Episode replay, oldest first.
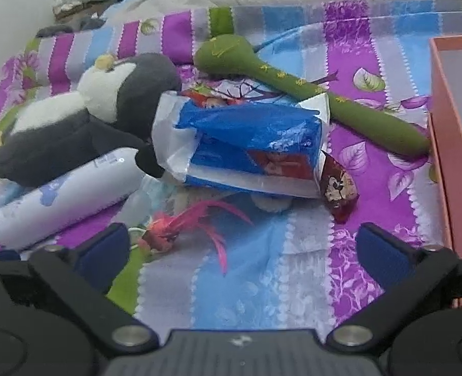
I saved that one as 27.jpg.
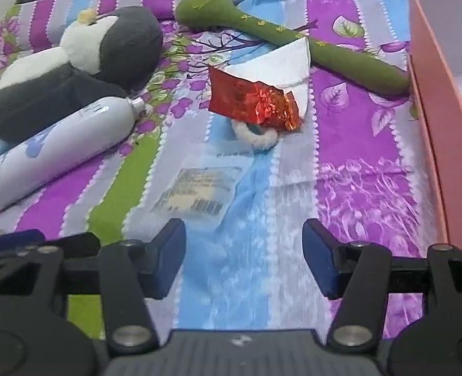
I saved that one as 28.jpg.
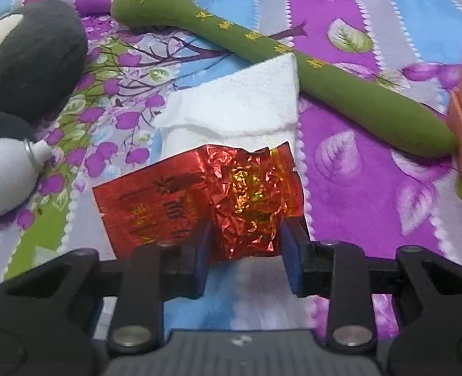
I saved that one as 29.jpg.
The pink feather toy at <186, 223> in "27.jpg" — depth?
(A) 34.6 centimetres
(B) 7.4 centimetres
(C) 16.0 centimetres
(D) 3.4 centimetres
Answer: (A) 34.6 centimetres
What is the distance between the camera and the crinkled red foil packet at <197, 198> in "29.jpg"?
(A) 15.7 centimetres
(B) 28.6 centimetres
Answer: (A) 15.7 centimetres
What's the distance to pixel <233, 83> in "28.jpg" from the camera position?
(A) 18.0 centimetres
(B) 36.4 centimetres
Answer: (B) 36.4 centimetres
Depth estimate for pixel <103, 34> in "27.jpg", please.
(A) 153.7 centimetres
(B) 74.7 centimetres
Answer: (B) 74.7 centimetres
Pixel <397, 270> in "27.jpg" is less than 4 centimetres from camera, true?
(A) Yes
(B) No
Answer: (B) No
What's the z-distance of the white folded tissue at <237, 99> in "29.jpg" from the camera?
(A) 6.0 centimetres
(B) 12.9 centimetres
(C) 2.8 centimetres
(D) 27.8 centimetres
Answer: (D) 27.8 centimetres
